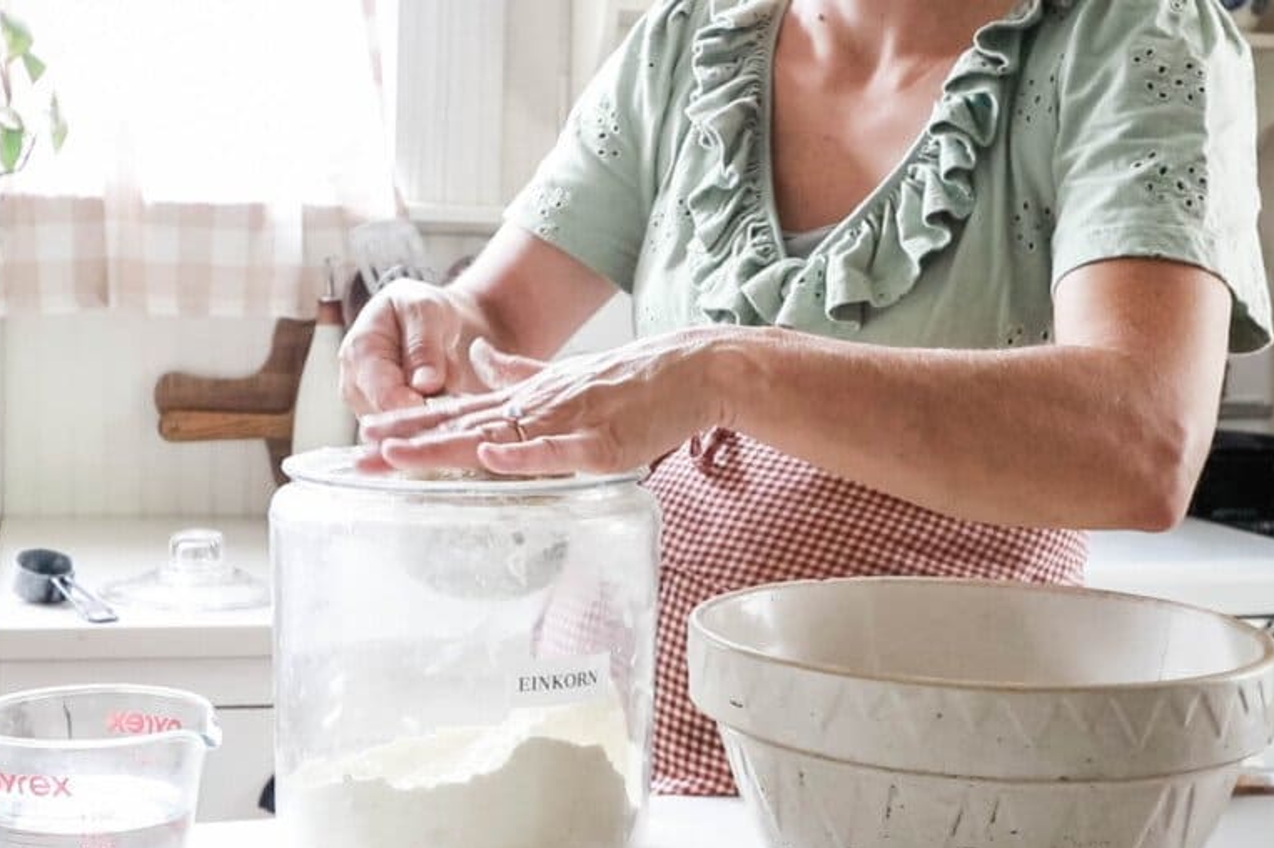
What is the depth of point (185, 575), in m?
1.79
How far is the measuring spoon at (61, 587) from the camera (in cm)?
175.1
